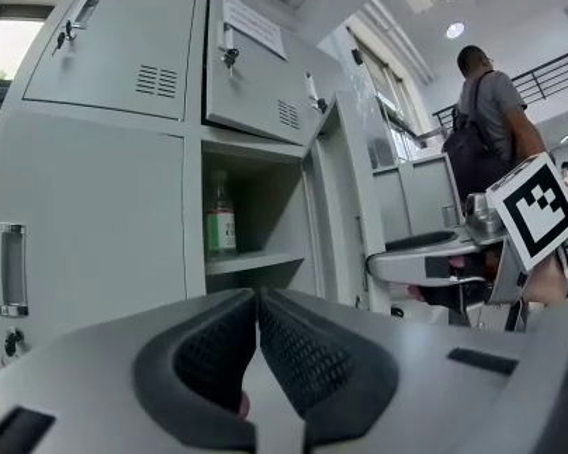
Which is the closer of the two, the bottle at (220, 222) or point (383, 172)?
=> The bottle at (220, 222)
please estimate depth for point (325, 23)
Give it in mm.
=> About 1154 mm
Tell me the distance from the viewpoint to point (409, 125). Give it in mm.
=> About 3805 mm
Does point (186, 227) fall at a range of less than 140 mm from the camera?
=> Nope
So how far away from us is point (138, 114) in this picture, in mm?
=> About 248 mm
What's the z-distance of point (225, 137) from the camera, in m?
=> About 0.346 m
